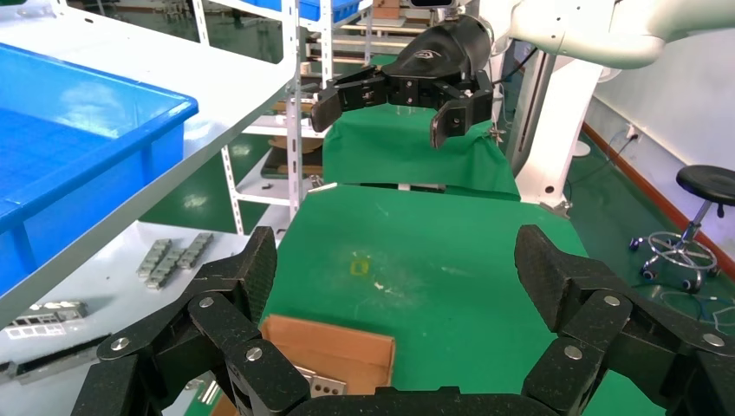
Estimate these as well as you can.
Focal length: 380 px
What distance is point column 328, row 286 from the camera at? Give it in centimeters.
63.6
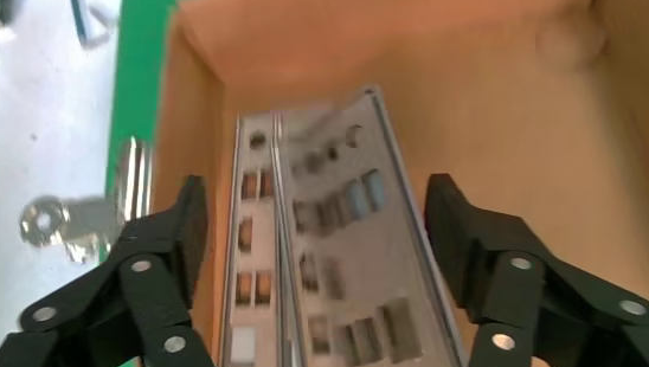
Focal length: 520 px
What distance is point column 269, row 141 from the camera at? Give it in centimeters.
23.0
